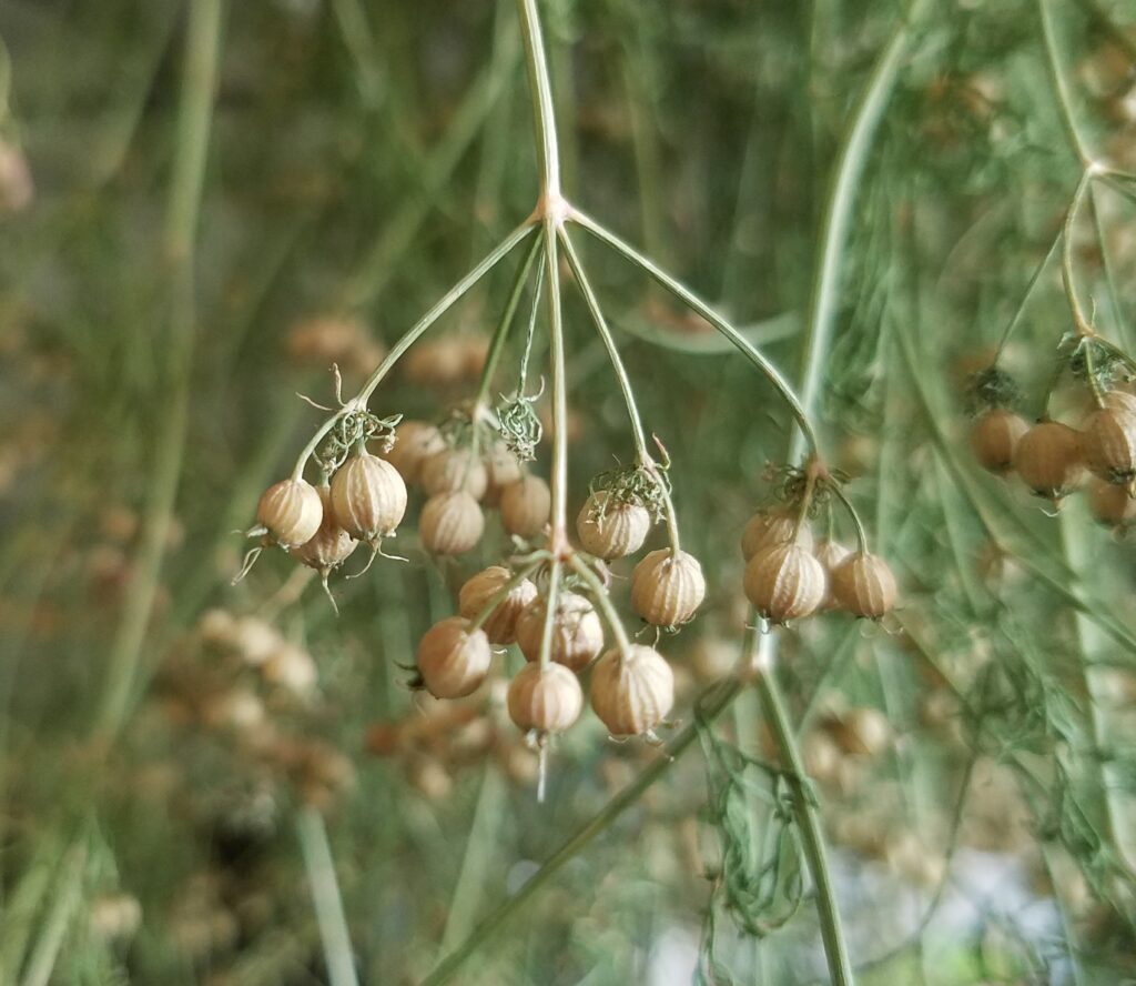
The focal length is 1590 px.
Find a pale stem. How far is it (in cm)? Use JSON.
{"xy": [557, 393], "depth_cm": 7.5}
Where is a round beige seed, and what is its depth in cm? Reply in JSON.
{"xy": [368, 497], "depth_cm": 7.5}
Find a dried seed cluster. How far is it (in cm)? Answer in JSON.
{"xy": [810, 571], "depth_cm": 7.8}
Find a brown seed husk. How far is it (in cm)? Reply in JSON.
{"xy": [631, 690], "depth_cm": 7.5}
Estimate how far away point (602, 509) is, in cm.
7.7
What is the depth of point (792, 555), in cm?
7.8
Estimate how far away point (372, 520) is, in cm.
7.5
